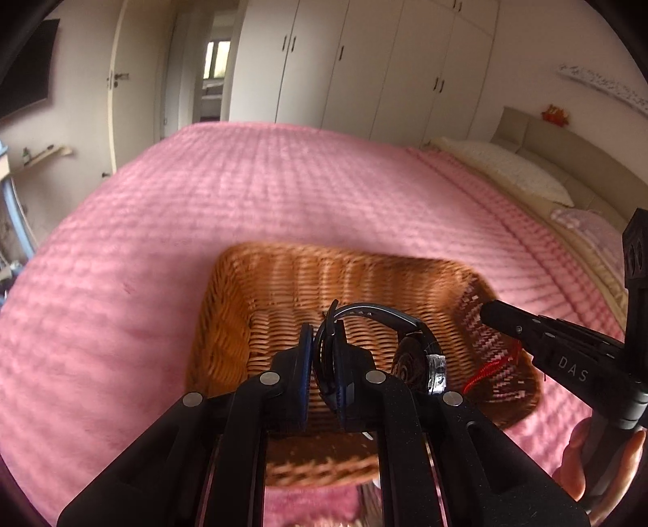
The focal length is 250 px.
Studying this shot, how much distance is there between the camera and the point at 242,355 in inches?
7.10

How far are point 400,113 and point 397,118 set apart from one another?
0.163 ft

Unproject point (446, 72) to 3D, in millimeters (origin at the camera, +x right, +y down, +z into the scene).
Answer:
(1025, -1648, 1417)

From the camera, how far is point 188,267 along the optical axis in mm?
255

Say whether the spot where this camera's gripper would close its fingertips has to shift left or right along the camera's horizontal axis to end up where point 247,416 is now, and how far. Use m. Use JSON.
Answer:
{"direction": "left", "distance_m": 0.022}

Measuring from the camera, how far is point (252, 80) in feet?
4.426

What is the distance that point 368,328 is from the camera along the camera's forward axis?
0.779 feet

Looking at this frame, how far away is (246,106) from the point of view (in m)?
1.480

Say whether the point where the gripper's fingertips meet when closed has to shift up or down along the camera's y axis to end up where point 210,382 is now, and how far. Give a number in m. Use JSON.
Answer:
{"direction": "down", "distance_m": 0.033}

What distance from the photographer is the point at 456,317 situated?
0.268 metres

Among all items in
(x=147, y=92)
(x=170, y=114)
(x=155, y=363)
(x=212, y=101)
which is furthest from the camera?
(x=212, y=101)

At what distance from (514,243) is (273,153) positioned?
2.385ft

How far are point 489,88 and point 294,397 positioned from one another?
261.7 cm

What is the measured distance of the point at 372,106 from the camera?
5.332 ft

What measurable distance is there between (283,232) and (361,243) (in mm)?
114

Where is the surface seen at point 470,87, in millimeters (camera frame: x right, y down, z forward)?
(1307, -1618, 1501)

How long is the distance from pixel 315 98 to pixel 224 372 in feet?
6.292

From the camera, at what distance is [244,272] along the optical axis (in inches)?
8.51

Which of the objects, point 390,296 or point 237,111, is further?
point 237,111

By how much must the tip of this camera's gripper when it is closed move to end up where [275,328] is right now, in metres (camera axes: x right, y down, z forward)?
(-0.044, 0.020, 0.087)

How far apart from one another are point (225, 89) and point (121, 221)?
2140mm

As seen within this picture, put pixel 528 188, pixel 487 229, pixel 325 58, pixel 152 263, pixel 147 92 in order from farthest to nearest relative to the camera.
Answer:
pixel 147 92, pixel 325 58, pixel 528 188, pixel 487 229, pixel 152 263

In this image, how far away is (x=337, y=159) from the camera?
693 mm

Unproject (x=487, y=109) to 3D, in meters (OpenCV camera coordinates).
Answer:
(1.465, -1.428, 1.540)

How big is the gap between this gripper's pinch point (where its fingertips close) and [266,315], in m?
0.111

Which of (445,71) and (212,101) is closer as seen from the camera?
(445,71)

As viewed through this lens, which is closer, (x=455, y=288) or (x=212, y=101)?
(x=455, y=288)
